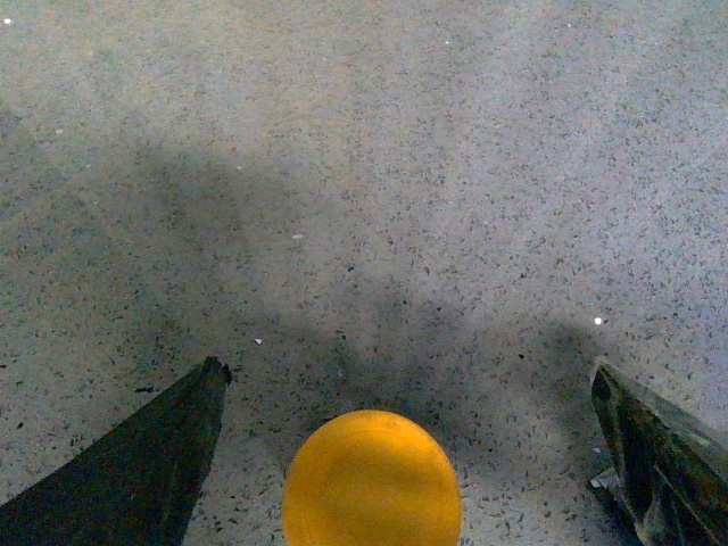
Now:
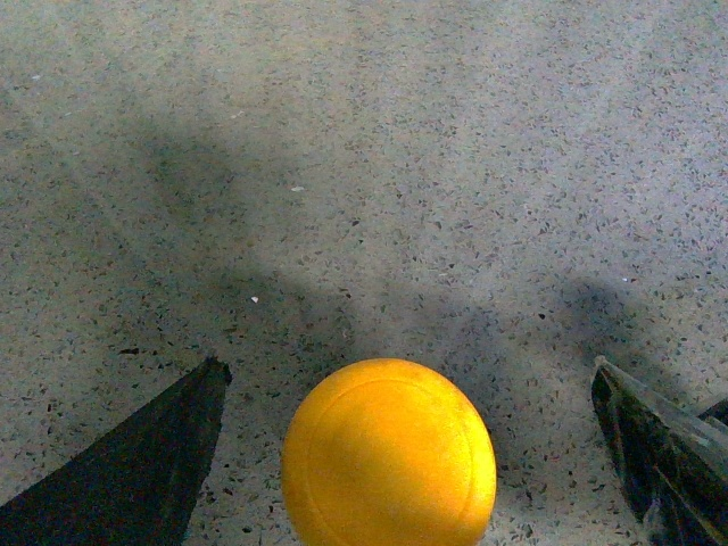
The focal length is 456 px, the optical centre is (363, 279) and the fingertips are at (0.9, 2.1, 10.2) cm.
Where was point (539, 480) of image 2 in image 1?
[517, 510]
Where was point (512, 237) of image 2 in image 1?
[495, 281]
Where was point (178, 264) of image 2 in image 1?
[188, 308]
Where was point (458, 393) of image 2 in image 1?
[430, 439]
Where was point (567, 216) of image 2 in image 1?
[545, 261]
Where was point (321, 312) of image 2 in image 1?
[319, 353]
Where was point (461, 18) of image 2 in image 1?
[449, 72]
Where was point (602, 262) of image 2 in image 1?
[577, 304]
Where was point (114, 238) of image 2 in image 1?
[130, 283]
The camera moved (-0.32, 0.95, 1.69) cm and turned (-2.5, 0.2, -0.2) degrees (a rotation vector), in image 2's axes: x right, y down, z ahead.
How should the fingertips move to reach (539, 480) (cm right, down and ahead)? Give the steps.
Same point in image 1: (517, 510)
Lens distortion: small
Corrected for the turn = (517, 510) rotated by (2.5, -0.2, 0.2) degrees = (511, 486)
Disparity in x = 511 - 539 = -28 px
Pixels from centre = 511 - 363 = 148 px
Depth = (focal length * move right - pixels from centre * move ahead) / disparity = (456 * (-0.32) - 148 * 1.69) / (-28) = (-145.92 - 250.12) / (-28) = -396.04 / (-28) = 14.1 cm
Right of the camera = (x - centre x) * depth / focal length = (539 - 363) * 14.1 / 456 = 5.4 cm
Down from the camera = (y - centre y) * depth / focal length = (480 - 279) * 14.1 / 456 = 6.2 cm
From the fingertips = (right, down, depth) - fingertips = (5.4, 6.2, 14.1) - (0.9, 2.1, 10.2) = (4.5, 4.1, 3.9) cm
Between the fingers? no
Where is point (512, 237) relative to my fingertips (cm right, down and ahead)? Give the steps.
Same point in image 1: (495, 281)
Lens distortion: small
Corrected for the turn = (495, 281) rotated by (2.5, -0.2, 0.2) degrees = (493, 262)
Disparity in y = 262 - 237 = 25 px
Pixels from centre = 262 - 279 = -17 px
Depth = (focal length * move down - pixels from centre * move ahead) / disparity = (456 * 0.95 - (-17) * 1.69) / 25 = (433.2 - (-28.73)) / 25 = 461.93 / 25 = 18.5 cm
Right of the camera = (x - centre x) * depth / focal length = (512 - 363) * 18.5 / 456 = 6.0 cm
Down from the camera = (y - centre y) * depth / focal length = (237 - 279) * 18.5 / 456 = -1.7 cm
From the fingertips = (right, down, depth) - fingertips = (6.0, -1.7, 18.5) - (0.9, 2.1, 10.2) = (5.1, -3.8, 8.3) cm
Between the fingers? no
